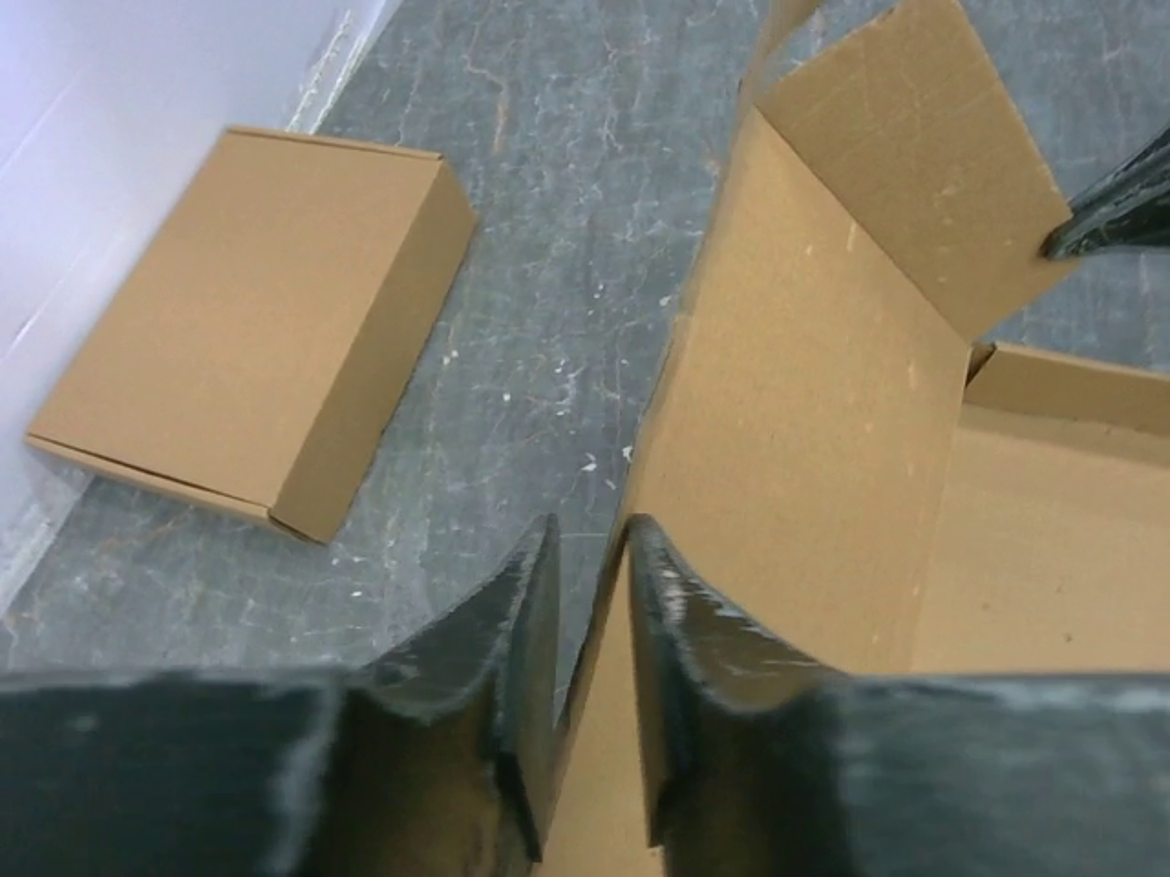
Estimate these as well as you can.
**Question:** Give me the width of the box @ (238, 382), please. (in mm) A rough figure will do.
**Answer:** 197 mm

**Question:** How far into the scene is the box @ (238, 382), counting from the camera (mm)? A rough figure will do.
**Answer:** 422 mm

